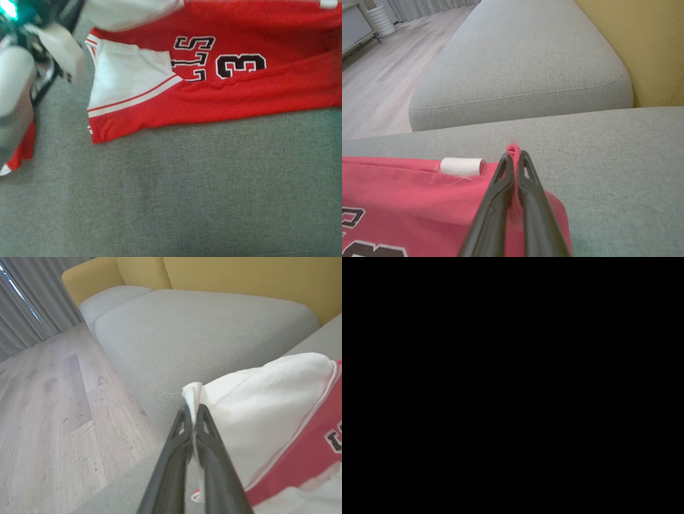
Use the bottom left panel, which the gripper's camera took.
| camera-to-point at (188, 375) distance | 439 mm |
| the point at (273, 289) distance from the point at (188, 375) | 515 mm |
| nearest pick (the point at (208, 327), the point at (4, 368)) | the point at (208, 327) |
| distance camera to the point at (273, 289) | 654 mm |
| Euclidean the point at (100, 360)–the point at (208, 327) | 1294 mm |
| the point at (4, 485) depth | 890 mm |
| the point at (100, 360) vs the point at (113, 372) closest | the point at (113, 372) |
